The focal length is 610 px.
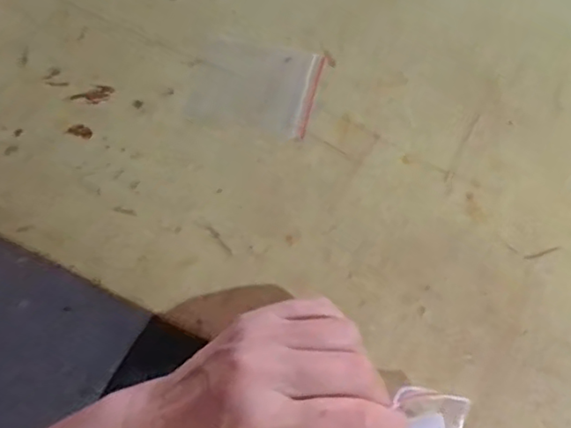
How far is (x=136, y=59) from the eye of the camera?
0.406 metres

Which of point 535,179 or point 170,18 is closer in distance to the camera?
point 535,179

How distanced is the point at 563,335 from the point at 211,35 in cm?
29.2

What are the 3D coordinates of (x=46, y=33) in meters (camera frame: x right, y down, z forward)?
(-0.151, -0.117, 0.411)

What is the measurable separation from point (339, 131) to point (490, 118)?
0.320ft

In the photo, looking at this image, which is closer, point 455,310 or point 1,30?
point 455,310

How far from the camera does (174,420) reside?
11.59 inches

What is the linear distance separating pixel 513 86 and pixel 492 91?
0.049ft

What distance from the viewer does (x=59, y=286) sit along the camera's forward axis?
110.6 cm

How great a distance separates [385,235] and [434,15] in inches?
6.26

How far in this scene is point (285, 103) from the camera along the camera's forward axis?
39.1cm

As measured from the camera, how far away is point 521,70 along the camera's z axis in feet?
1.257

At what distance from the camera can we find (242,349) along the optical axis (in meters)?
0.288

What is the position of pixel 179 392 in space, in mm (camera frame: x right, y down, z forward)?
(-48, 83, 305)

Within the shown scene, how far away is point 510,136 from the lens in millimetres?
370

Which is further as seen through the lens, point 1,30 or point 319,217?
point 1,30

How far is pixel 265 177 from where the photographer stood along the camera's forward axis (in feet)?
1.243

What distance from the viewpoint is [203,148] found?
1.268 feet

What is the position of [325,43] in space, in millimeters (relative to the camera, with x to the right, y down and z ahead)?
(27, -115, 404)

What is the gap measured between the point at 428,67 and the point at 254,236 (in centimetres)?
15.9

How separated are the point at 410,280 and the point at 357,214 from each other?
0.167ft
